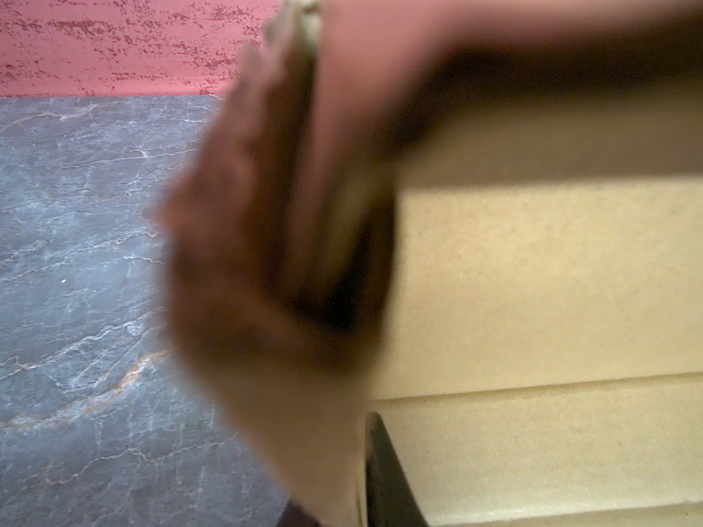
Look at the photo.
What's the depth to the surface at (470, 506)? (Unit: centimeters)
Estimated at 13 cm.
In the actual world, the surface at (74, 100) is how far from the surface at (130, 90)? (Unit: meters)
Best guess: 0.06 m.
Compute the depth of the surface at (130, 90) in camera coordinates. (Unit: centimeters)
Close to 35 cm.
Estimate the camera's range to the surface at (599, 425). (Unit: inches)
Somewhere near 6 in.
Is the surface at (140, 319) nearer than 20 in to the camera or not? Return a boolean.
True
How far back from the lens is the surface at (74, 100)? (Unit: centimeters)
The depth is 31 cm.
